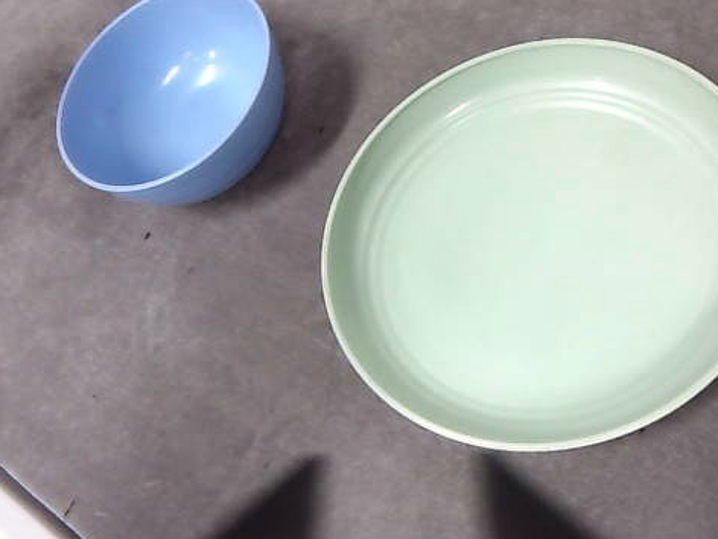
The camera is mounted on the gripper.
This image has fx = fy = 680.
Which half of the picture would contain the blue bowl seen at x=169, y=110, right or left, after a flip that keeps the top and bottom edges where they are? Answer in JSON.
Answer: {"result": "right"}
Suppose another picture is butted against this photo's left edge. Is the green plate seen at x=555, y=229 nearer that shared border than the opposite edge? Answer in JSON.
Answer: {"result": "no"}
